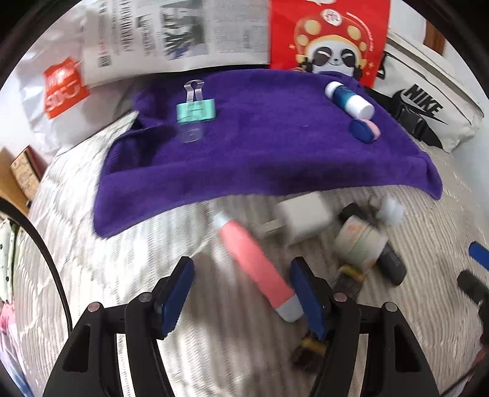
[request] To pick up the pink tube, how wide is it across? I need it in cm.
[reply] 1.7
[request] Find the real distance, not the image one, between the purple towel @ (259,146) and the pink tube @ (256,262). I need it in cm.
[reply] 11.3
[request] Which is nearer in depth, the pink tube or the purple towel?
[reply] pink tube
